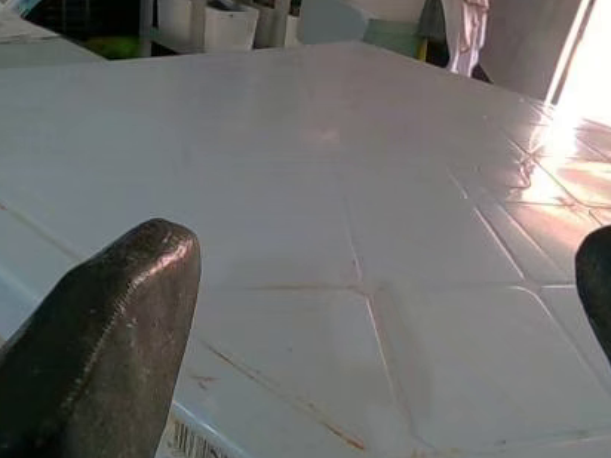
Query: Which is further into the scene, the point at (568,455) or the point at (86,132)?
Result: the point at (86,132)
Query: How far does the point at (119,414) lie from the point of view of this shot? A rough figure will do.
Result: 72 millimetres
Query: Tell me the distance between the camera and the point at (18,5). A rough figure will do.
Result: 1667 millimetres
Query: How much distance separates the camera from the point at (601,214)? A rough figure will do.
Result: 489 millimetres
Query: The point at (384,455) — depth? A rough figure will do.
Result: 220 millimetres
Query: Camera-to-point at (295,346) range? A rough figure will do.
Result: 263 millimetres
Query: Estimate how far the point at (568,455) lies from the point at (601,214) in the physical scene. A rough figure will do.
Result: 310 millimetres
